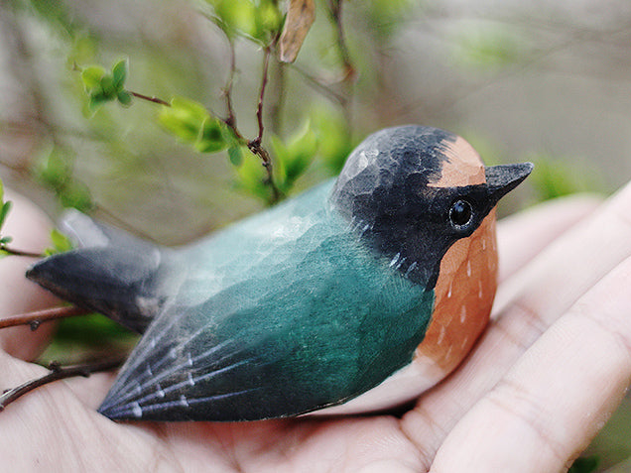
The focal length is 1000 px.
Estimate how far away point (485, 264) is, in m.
0.158
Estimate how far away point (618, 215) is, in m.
0.181
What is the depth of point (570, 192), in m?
0.209
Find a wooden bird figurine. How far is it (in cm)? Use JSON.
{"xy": [306, 289], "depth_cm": 14.9}
